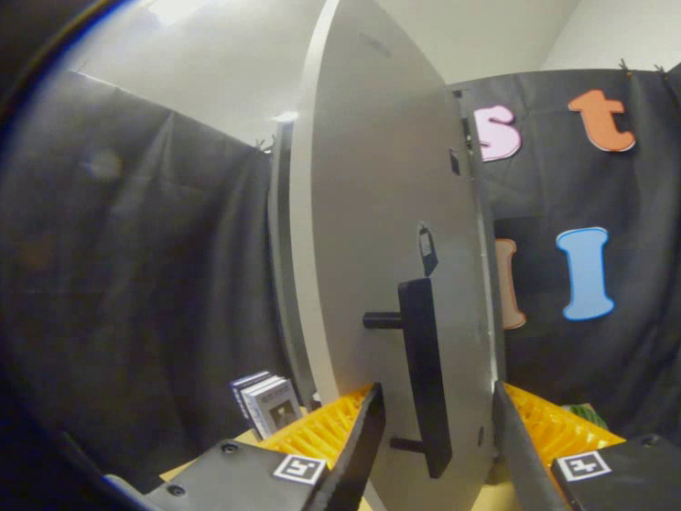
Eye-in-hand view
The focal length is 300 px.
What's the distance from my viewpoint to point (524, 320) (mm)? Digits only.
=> 787
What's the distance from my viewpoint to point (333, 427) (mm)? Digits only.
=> 111
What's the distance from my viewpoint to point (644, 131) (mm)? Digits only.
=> 481
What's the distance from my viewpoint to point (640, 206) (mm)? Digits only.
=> 532
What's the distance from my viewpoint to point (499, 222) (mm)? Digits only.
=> 821
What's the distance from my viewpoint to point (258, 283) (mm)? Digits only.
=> 1273
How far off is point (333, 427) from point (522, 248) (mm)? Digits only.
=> 874
